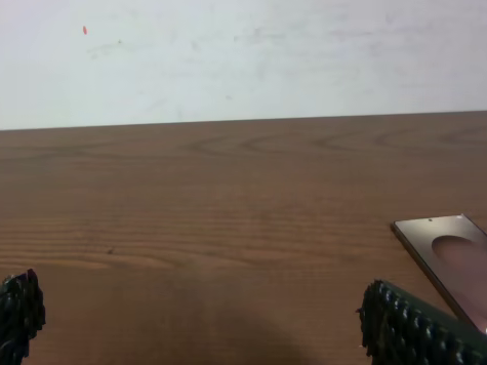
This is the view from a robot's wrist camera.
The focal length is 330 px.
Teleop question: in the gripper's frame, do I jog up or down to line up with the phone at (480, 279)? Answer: Down.
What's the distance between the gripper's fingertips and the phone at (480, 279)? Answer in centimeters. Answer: 30.0 cm.
